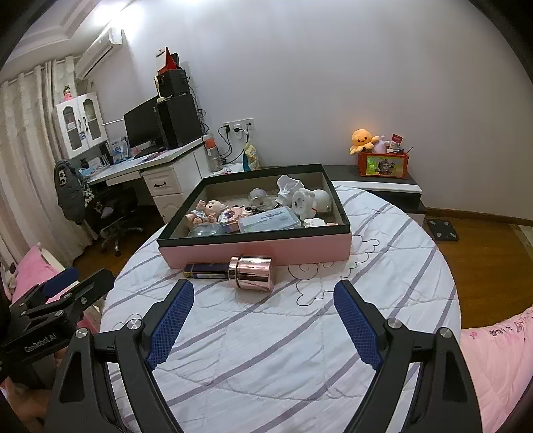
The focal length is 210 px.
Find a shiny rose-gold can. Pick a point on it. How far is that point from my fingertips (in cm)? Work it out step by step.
Where the fingertips would meet: pixel (264, 285), depth ≈ 12.9 cm
Shiny rose-gold can: pixel (249, 272), depth ≈ 23.8 cm
Forward = object depth - fingertip depth = 23.8 - 12.9 = 10.9 cm
Right of the fingertips ≈ -1.7 cm
Down from the fingertips ≈ 1.6 cm
Total distance = √(forward² + right² + down²) = √(10.9² + (-1.7)² + 1.6²) = 11.1 cm
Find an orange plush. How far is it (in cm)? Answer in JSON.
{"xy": [361, 139], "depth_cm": 106.6}
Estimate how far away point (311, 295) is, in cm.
23.4
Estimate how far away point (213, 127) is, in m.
1.453
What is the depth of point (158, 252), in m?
0.354
